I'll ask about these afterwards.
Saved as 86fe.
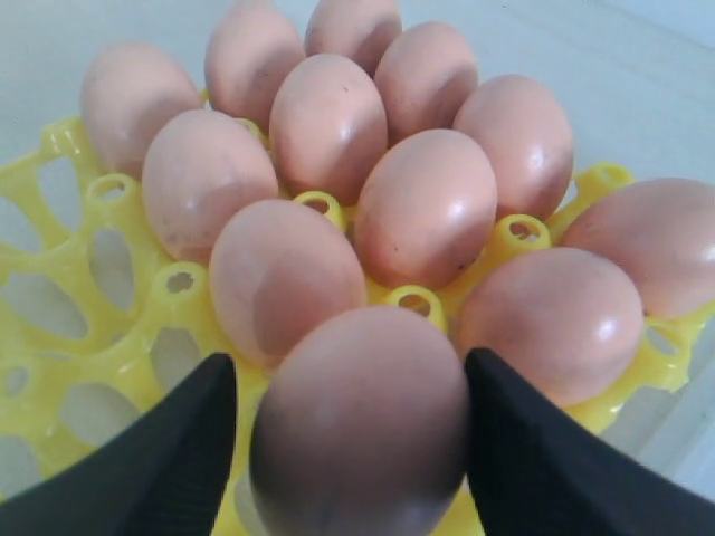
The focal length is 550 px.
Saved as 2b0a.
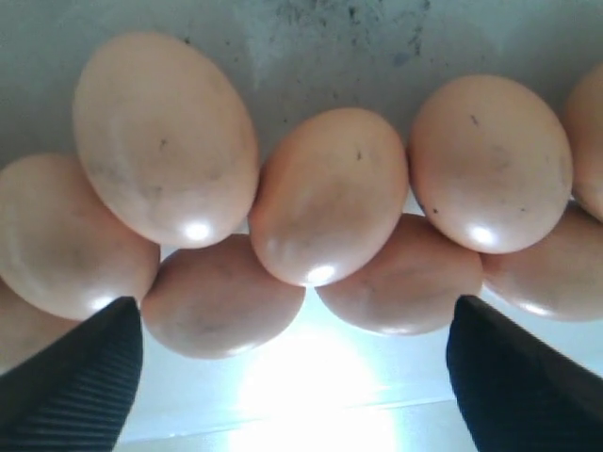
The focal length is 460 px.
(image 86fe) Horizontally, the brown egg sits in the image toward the right.
